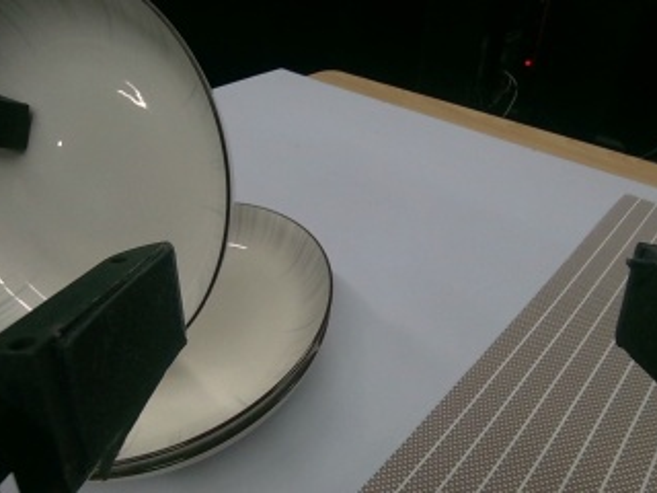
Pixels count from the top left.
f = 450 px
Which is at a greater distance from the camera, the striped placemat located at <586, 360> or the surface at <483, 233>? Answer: surface at <483, 233>
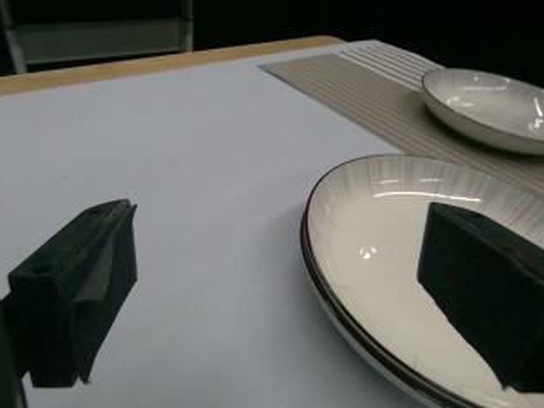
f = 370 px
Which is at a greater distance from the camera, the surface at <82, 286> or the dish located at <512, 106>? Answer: dish located at <512, 106>
